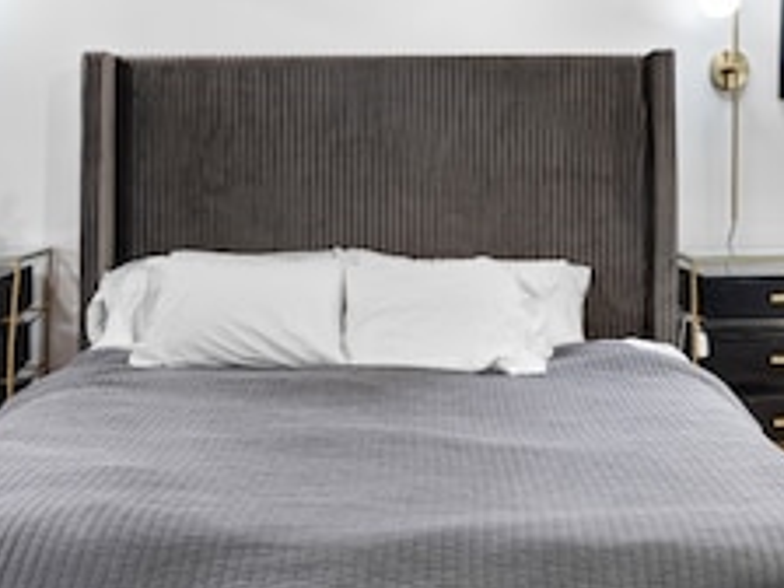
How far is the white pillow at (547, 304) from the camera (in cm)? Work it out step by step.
Edge pixels: (507, 268), (590, 268)
True size ≈ 26.7 cm
Size in the image = 590 − 507 = 83 px
Focal length ≈ 1150 px
Distance from the camera = focal length × true size / size in the image = 1150 × 26.7 / 83 = 369.9 cm
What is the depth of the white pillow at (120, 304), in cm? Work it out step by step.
Edge pixels: (130, 261), (103, 349)
True size ≈ 29.1 cm
Size in the image = √((130 − 103)² + (349 − 261)²) = 92 px
Distance from the camera = focal length × true size / size in the image = 1150 × 29.1 / 92 = 363.8 cm
